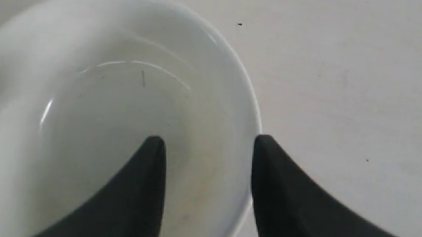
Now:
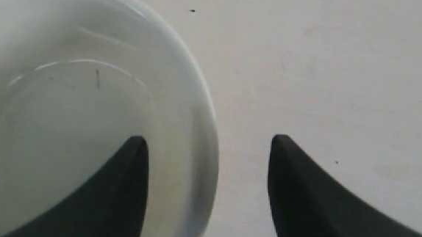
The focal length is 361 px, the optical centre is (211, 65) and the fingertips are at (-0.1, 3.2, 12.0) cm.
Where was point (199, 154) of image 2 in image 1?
[238, 146]
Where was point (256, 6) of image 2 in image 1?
[296, 22]
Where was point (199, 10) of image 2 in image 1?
[246, 23]
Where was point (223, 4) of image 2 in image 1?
[267, 18]
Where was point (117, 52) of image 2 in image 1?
[165, 56]
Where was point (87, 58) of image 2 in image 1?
[137, 60]
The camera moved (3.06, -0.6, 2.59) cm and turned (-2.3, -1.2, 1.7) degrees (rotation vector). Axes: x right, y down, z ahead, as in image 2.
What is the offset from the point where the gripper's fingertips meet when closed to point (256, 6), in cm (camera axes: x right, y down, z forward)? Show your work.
In image 1: (296, 22)
Lens distortion: small
Without the rotation = (296, 22) rotated by (2.3, 1.2, -1.7) degrees = (303, 4)
Disparity in x = 303 - 256 = 47 px
Pixels from centre = 303 - 211 = 92 px
Depth = (focal length * move right - pixels from centre * move ahead) / disparity = (361 * 3.06 - 92 * 2.59) / 47 = (1104.66 - 238.28) / 47 = 866.38 / 47 = 18.4 cm
Right of the camera = (x - centre x) * depth / focal length = (256 - 211) * 18.4 / 361 = 2.3 cm
Down from the camera = (y - centre y) * depth / focal length = (6 - 65) * 18.4 / 361 = -3.0 cm
From the fingertips = (right, down, depth) - fingertips = (2.3, -3.0, 18.4) - (-0.1, 3.2, 12.0) = (2.4, -6.2, 6.4) cm
Between the fingers? no
